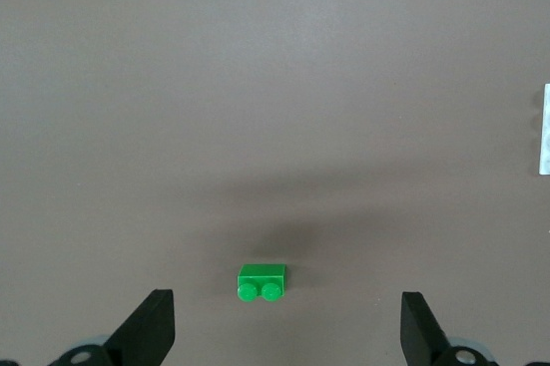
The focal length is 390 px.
Set the gripper width for the green brick: how wide is it?
That'd be about 45 mm.

How long do you think the green brick is?
It's 64 mm long.

